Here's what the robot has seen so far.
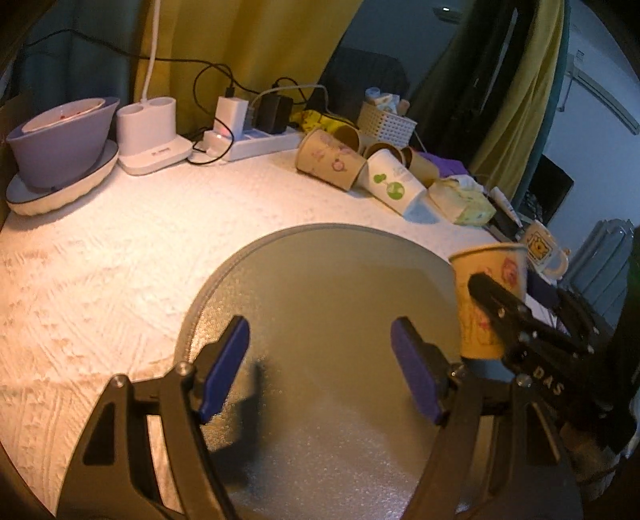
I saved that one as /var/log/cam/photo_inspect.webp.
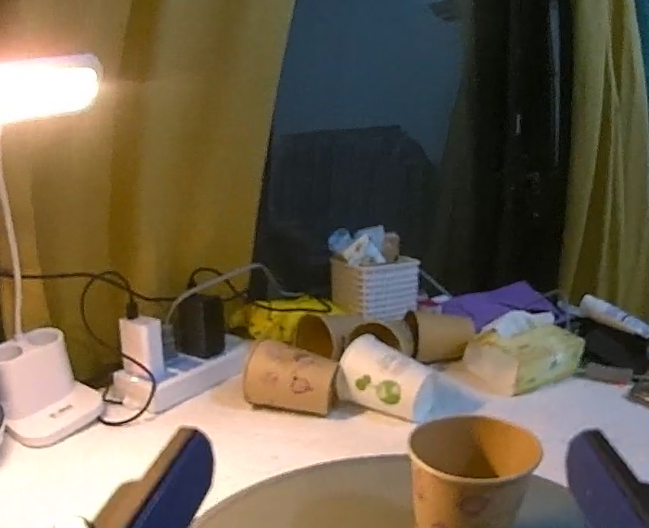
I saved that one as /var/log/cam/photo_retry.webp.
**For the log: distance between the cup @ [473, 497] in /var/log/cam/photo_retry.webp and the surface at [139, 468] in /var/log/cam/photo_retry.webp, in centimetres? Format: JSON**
{"value_cm": 26.6}

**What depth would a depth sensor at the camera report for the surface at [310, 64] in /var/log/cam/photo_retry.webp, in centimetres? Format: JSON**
{"value_cm": 79.1}

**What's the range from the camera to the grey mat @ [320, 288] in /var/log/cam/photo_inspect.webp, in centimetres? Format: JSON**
{"value_cm": 18.6}

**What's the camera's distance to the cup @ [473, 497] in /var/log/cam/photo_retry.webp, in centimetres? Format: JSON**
{"value_cm": 19.0}

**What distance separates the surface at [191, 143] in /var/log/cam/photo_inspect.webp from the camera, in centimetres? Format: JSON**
{"value_cm": 27.9}

